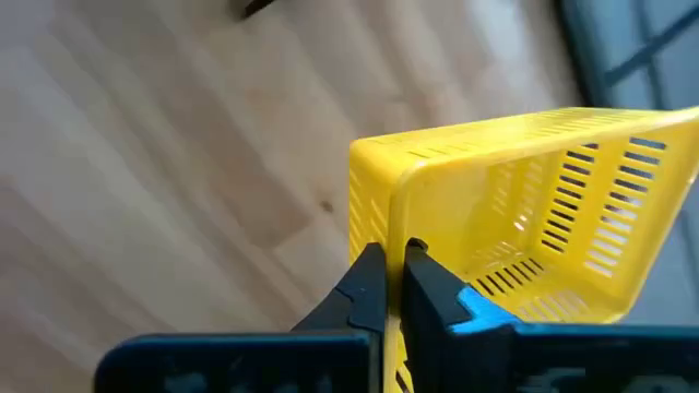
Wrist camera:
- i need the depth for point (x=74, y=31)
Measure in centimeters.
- 17.9 cm.
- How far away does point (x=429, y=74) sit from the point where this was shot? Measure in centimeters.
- 24.9 cm.
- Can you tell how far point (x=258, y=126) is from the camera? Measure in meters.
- 0.219 m.
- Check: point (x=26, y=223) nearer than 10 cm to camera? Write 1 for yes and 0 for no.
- 0
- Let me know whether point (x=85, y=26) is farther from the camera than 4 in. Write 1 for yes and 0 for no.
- 1
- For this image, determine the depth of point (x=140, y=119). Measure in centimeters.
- 19.7 cm.
